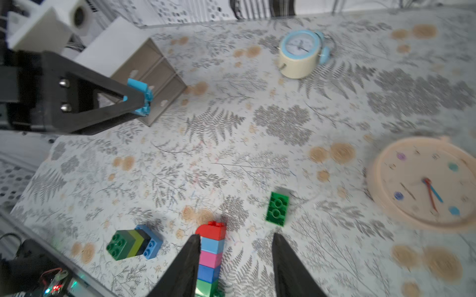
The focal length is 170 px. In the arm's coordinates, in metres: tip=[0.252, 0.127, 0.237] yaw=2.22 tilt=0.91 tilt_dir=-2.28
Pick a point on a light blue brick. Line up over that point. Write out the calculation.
Light blue brick: pixel (212, 245)
Where the gripper would land: (270, 233)
Gap right in the picture ≈ -0.095 m
Gap up in the picture ≈ -0.018 m
Picture right, in the arm's axes = (cos(yaw), sin(yaw)) = (cos(2.22), sin(2.22)) = (-0.605, 0.797)
Picture up, in the arm's axes = (-sin(yaw), cos(yaw)) = (-0.797, -0.605)
Move = gap right × picture right + gap up × picture up = -0.095 × (-0.605, 0.797) + (-0.018) × (-0.797, -0.605) = (0.072, -0.065) m
New position = tip + move = (0.252, 0.127) + (0.072, -0.065) = (0.324, 0.062) m
Distance to move = √(0.072² + (-0.065)²) = 0.097 m
Lined up before moving (within 0.02 m)? 0.097 ≥ 0.02, so no
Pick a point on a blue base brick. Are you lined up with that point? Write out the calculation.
Blue base brick: pixel (154, 245)
Where the gripper would land: (270, 233)
Gap right in the picture ≈ -0.221 m
Gap up in the picture ≈ -0.023 m
Picture right, in the arm's axes = (cos(yaw), sin(yaw)) = (cos(2.22), sin(2.22)) = (-0.605, 0.797)
Picture up, in the arm's axes = (-sin(yaw), cos(yaw)) = (-0.797, -0.605)
Move = gap right × picture right + gap up × picture up = -0.221 × (-0.605, 0.797) + (-0.023) × (-0.797, -0.605) = (0.152, -0.162) m
New position = tip + move = (0.252, 0.127) + (0.152, -0.162) = (0.404, -0.035) m
Distance to move = √(0.152² + (-0.162)²) = 0.222 m
Lined up (within 0.02 m)? 0.222 ≥ 0.02, so no
